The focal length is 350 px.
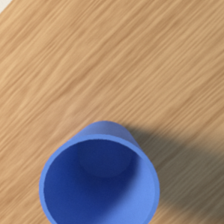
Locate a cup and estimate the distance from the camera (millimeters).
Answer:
(100,186), 291 millimeters

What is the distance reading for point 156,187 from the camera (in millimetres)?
218

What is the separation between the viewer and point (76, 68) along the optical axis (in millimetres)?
291

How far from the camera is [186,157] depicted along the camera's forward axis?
304 millimetres

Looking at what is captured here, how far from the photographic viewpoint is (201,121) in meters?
0.30

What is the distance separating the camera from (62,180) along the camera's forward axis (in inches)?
10.15

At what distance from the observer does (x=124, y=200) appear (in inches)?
10.37

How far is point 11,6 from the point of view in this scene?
283 mm

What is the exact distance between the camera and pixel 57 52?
289 millimetres
